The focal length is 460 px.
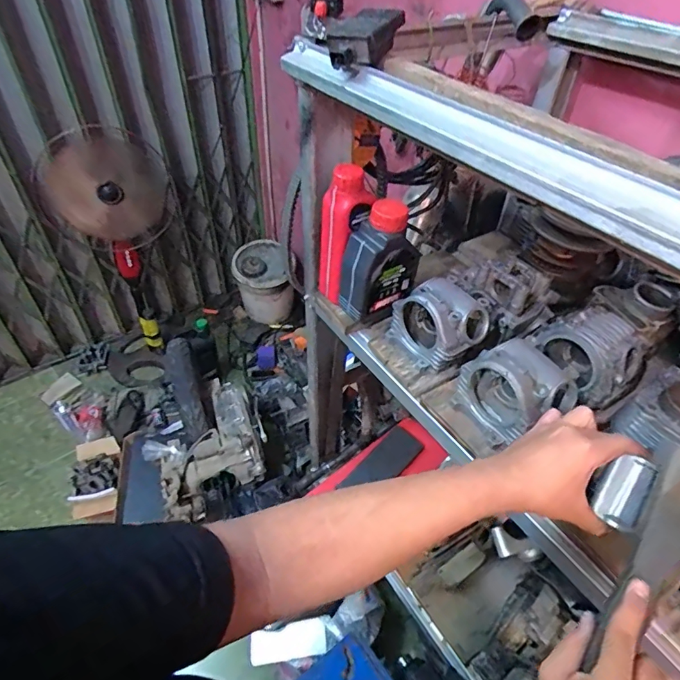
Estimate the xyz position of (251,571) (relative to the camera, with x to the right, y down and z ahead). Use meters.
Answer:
(-0.071, 0.187, 0.368)

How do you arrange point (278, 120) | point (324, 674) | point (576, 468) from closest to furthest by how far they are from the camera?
point (576, 468)
point (324, 674)
point (278, 120)

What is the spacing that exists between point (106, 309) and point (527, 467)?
2218mm

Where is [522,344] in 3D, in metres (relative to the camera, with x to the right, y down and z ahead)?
(0.242, 0.006, 0.603)

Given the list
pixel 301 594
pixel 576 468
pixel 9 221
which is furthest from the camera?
pixel 9 221

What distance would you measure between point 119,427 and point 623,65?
187.6cm

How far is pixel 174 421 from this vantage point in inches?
70.15

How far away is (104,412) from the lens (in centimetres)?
184.0

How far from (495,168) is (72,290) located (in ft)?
6.710

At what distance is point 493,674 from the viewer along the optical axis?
2.657 ft

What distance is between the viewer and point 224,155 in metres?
1.895

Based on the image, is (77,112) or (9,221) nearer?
(77,112)

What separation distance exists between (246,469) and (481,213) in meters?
0.972

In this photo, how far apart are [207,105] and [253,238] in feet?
2.142

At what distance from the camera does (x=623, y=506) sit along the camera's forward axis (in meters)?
0.439

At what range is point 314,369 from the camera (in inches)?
37.33

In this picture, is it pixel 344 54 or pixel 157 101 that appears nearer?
pixel 344 54

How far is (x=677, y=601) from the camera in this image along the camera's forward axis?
1.600ft

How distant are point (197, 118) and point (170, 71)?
191 millimetres

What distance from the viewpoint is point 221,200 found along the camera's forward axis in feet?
6.763

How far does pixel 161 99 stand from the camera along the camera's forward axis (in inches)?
62.43

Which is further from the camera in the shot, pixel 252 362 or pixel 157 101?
pixel 252 362

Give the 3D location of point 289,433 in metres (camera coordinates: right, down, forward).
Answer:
(-0.190, 0.348, 1.698)
